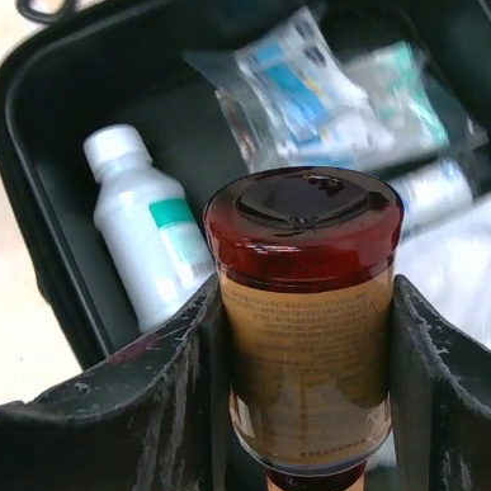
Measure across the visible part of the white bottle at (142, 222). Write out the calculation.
Real span: about 4.2 cm
Edges: (104, 239), (187, 203)
Apparent span = sqrt((187 - 104)^2 + (239 - 203)^2) = 90 px
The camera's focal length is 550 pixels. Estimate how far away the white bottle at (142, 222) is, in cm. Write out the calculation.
Depth = focal length * real span / apparent span = 550 * 4.2 / 90 = 25.7 cm
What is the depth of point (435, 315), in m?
0.111
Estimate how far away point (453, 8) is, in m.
0.274
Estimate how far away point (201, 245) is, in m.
0.268
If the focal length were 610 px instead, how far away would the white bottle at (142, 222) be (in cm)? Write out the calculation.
Depth = focal length * real span / apparent span = 610 * 4.2 / 90 = 28.5 cm
